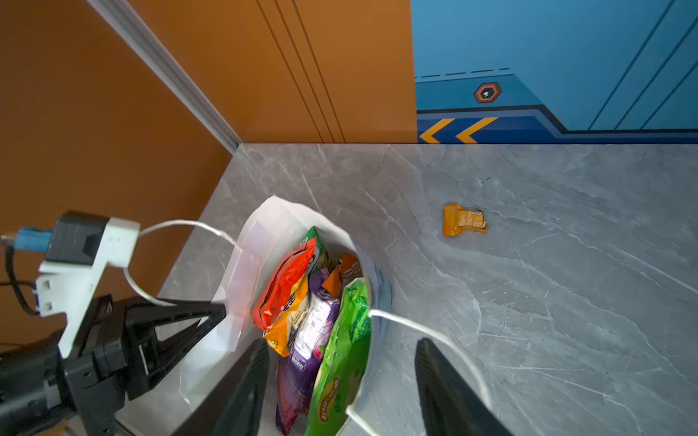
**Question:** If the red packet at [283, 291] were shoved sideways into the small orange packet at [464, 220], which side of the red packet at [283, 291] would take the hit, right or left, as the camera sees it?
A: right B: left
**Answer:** A

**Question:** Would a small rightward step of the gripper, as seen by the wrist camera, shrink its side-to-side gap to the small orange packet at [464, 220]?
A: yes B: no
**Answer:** A

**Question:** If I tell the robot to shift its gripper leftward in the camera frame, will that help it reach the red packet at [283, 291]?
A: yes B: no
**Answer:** A

